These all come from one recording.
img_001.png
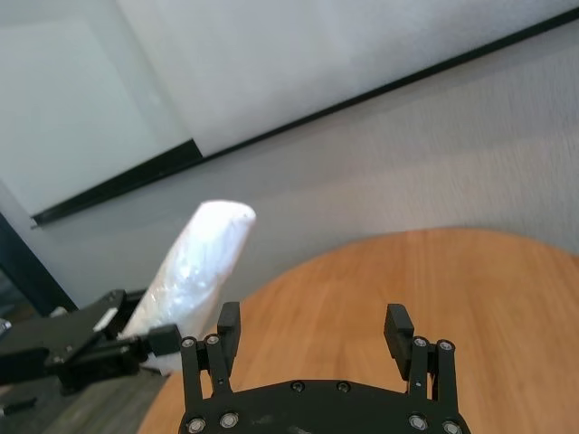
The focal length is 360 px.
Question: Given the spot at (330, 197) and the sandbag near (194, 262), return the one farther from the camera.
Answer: spot at (330, 197)

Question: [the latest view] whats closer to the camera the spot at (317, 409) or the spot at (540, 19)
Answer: spot at (317, 409)

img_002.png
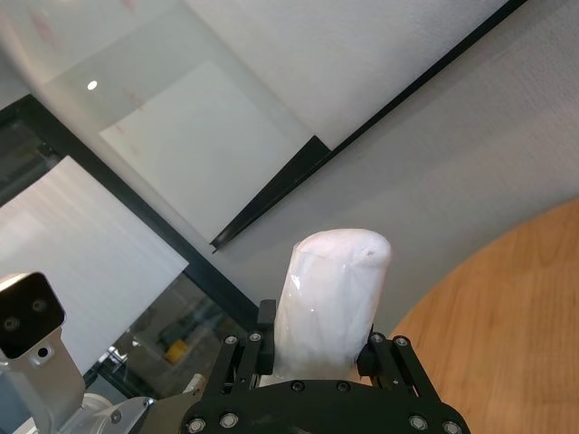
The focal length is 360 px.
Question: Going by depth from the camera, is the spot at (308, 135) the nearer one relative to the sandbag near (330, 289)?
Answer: No.

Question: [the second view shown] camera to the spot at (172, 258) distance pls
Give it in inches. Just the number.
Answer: 86.7

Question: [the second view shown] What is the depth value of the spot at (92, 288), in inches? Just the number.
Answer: 80.2

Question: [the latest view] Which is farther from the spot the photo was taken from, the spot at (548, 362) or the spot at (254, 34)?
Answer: spot at (254, 34)

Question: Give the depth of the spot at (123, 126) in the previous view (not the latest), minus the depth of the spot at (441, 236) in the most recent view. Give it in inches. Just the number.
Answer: 7.7

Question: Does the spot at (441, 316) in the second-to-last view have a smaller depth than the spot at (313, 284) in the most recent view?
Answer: No.

